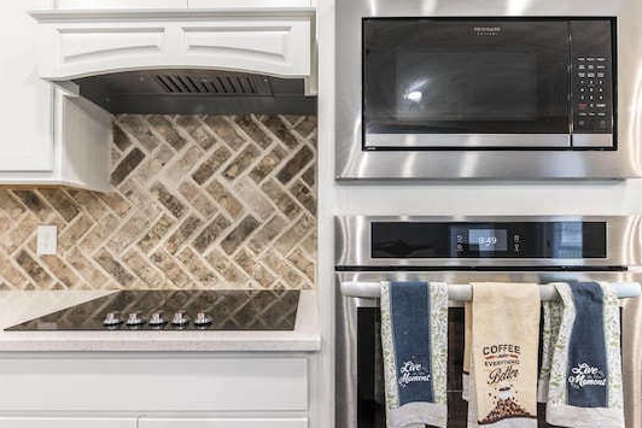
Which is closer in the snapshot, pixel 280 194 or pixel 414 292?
pixel 414 292

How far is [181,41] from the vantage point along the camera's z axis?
1321 millimetres

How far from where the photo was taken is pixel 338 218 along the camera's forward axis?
119 cm

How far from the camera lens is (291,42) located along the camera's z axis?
1.30m

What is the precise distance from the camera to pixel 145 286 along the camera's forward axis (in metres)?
1.86

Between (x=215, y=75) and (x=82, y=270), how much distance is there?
947 millimetres

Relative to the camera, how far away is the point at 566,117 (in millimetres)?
1189

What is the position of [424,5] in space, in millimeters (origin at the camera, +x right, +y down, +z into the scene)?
(252, -511, 1199)

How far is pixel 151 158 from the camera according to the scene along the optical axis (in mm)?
1867

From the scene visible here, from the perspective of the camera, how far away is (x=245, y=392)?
1.16 m

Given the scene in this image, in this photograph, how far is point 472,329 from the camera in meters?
1.12

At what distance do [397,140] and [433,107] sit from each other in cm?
12

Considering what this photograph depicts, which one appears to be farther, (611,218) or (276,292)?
(276,292)

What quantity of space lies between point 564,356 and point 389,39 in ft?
2.78

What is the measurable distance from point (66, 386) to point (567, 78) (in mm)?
1427

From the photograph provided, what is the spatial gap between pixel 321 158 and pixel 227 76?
52 centimetres

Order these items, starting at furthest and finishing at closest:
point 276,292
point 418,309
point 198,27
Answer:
1. point 276,292
2. point 198,27
3. point 418,309

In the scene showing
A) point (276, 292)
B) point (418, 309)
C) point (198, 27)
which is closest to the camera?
point (418, 309)

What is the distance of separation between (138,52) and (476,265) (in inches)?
41.8

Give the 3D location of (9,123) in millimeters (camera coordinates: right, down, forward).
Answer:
(-964, -279, 1481)

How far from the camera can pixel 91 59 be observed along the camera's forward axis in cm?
133

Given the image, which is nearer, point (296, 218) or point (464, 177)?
point (464, 177)

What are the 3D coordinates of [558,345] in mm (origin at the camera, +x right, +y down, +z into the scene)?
(537, 298, 1097)
